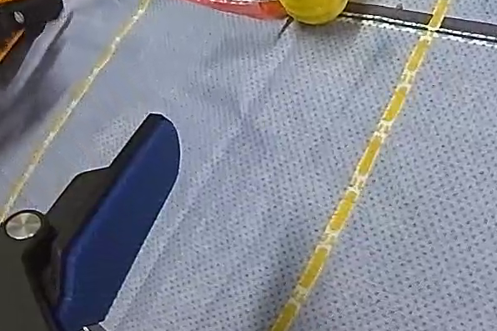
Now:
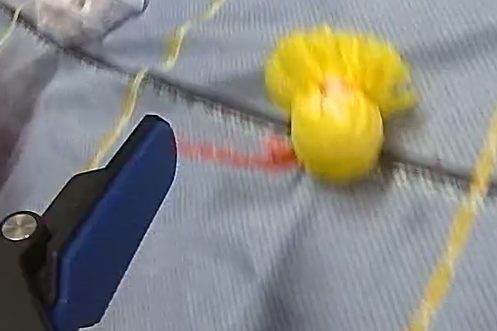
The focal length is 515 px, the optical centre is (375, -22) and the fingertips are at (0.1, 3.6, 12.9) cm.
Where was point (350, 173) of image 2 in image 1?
[324, 16]
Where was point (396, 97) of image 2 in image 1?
out of view
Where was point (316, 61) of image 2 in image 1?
out of view
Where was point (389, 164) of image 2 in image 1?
[358, 12]
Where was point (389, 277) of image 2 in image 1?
[354, 102]
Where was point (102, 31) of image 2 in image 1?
out of view
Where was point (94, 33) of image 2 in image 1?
out of view
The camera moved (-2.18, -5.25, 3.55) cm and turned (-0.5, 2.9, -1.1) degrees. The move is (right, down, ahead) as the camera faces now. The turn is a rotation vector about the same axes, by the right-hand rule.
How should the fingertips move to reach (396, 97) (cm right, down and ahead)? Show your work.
In image 1: out of view, so can't triangulate
Depth: about 17.1 cm
Right of the camera = (x - centre x) * depth / focal length = (396 - 375) * 17.1 / 515 = 0.7 cm
Down from the camera = (y - centre y) * depth / focal length = (97 - (-22)) * 17.1 / 515 = 4.0 cm
Offset = (right, down, depth) - fingertips = (0.7, 4.0, 17.1) - (0.1, 3.6, 12.9) = (0.6, 0.4, 4.2) cm
If I closed now, would that point be between the fingertips? no
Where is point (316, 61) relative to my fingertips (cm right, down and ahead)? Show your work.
In image 1: out of view, so can't triangulate
Depth: about 16.4 cm
Right of the camera = (x - centre x) * depth / focal length = (316 - 375) * 16.4 / 515 = -1.9 cm
Down from the camera = (y - centre y) * depth / focal length = (61 - (-22)) * 16.4 / 515 = 2.6 cm
Offset = (right, down, depth) - fingertips = (-1.9, 2.6, 16.4) - (0.1, 3.6, 12.9) = (-2.0, -1.0, 3.5) cm
If I closed now, would that point be between the fingertips? no
